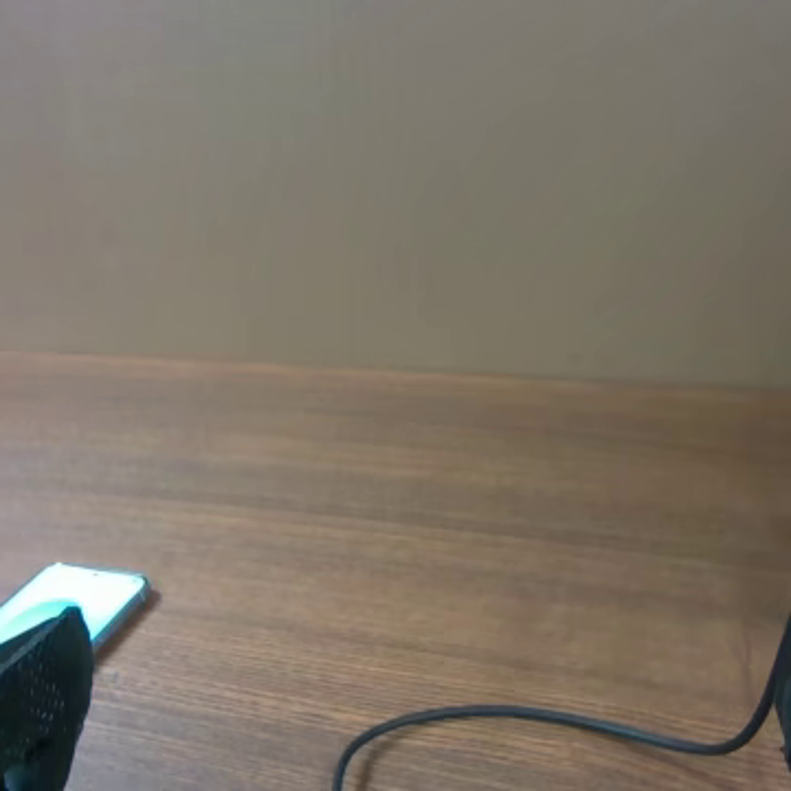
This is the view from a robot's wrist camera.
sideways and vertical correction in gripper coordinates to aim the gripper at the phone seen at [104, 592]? Move the gripper 7.1in to the left and 7.3in down.
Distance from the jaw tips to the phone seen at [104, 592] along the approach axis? About 9.0in along the axis.
